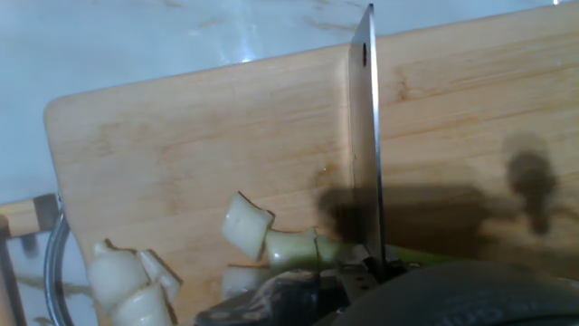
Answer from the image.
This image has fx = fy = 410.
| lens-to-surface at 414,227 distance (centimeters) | 24 |
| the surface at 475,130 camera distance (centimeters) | 24 |
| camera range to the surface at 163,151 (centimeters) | 24 |
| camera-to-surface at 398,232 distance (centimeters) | 24 |
